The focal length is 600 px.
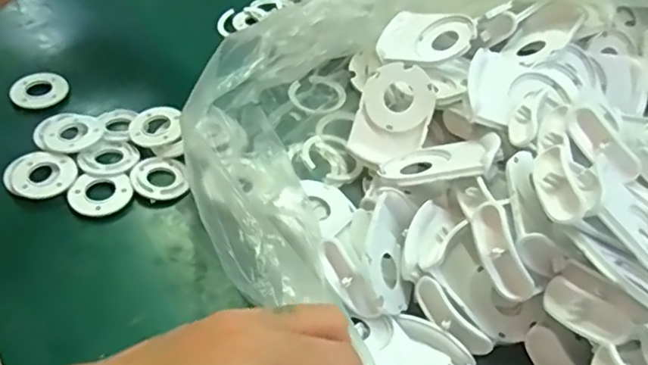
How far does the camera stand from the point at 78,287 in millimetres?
406

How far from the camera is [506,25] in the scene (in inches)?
19.60

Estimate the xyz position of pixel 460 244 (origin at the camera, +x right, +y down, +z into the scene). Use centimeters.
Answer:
(8.8, 4.0, 38.5)

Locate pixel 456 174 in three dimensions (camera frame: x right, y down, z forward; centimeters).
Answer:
(8.7, -0.5, 38.9)

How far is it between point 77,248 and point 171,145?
0.104m

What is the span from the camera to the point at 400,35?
0.531 metres

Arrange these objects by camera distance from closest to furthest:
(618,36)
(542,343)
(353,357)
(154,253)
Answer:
(353,357), (542,343), (154,253), (618,36)

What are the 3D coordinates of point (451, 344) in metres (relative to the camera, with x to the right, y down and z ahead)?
(0.077, 0.099, 0.362)

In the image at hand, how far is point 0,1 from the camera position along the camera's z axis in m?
0.393

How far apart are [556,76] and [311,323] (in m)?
0.304

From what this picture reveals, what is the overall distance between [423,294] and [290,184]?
12.8cm

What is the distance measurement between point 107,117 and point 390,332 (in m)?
0.296

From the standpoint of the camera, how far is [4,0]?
1.300 ft

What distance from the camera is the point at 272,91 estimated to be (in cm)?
53.8

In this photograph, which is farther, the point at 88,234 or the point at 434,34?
the point at 434,34

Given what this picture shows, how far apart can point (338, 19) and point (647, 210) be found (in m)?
0.309

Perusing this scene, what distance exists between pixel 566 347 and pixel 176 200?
0.284 meters

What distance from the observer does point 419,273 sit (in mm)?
377

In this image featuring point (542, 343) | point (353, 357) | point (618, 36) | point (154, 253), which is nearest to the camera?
point (353, 357)

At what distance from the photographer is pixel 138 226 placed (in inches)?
16.60

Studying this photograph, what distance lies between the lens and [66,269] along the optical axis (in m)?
0.415

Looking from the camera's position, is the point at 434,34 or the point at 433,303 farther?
the point at 434,34
